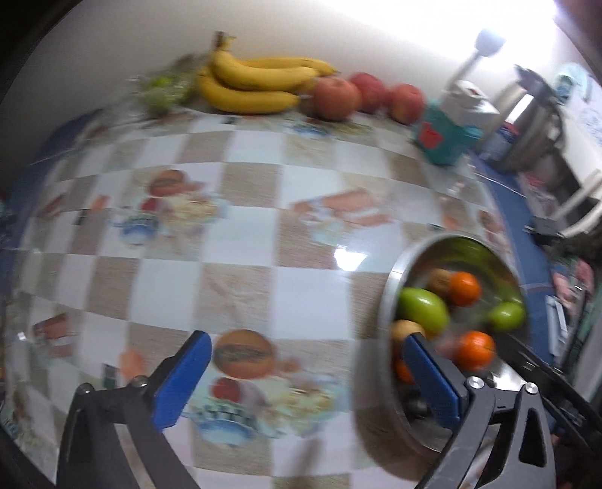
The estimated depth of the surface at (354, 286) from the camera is 20.4 centimeters.
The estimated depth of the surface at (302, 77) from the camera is 25.1 centimeters.
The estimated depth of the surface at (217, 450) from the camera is 13.2 centimeters.
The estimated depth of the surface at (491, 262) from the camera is 21.3 centimeters.
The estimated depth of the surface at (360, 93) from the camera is 29.2 centimeters.
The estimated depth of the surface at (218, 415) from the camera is 14.5 centimeters.
